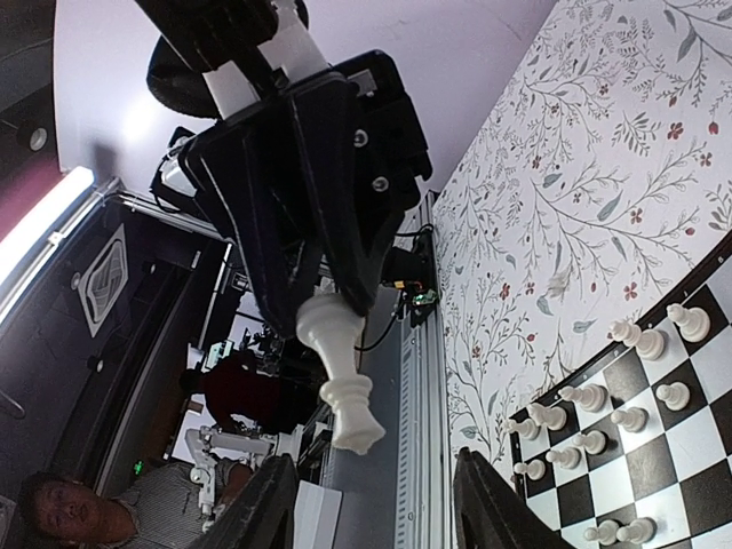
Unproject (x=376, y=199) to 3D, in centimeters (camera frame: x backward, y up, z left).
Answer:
(-15.1, 2.8, -0.4)

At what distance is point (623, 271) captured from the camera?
257 millimetres

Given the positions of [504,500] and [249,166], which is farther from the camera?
[249,166]

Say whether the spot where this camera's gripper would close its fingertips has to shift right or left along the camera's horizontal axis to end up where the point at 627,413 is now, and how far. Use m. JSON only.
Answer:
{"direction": "right", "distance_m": 0.151}

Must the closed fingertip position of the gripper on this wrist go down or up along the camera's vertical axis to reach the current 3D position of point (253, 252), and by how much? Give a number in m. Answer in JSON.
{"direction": "up", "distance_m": 0.058}

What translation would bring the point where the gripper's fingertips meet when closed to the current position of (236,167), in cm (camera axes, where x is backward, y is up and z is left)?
(-2.9, 8.7, 4.5)

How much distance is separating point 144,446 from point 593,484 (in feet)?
14.689

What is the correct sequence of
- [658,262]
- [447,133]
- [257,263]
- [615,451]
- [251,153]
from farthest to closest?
1. [447,133]
2. [658,262]
3. [615,451]
4. [251,153]
5. [257,263]

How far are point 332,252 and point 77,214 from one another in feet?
2.848

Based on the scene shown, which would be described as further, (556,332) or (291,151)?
(556,332)

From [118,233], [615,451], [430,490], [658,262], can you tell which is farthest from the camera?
[118,233]

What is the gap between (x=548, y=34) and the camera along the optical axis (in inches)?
18.73

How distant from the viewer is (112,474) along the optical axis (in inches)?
120.38

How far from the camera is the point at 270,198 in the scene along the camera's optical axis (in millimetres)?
116

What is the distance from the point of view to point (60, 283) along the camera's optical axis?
108.85 inches

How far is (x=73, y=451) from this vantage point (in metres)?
2.949

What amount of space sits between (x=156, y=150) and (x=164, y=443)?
13.001 ft

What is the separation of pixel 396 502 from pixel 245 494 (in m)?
0.479

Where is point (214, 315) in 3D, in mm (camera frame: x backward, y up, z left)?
(-1091, -128, 454)

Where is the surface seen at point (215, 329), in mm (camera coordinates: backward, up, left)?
(-1122, -178, 465)

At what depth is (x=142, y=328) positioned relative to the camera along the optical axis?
4189 millimetres

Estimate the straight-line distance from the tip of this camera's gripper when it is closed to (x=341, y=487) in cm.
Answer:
70.8

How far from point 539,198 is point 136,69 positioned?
76.1 centimetres

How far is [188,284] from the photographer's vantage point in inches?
190.53

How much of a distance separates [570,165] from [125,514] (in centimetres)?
121.7

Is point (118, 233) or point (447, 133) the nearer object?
point (447, 133)

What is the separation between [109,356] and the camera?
148.26 inches
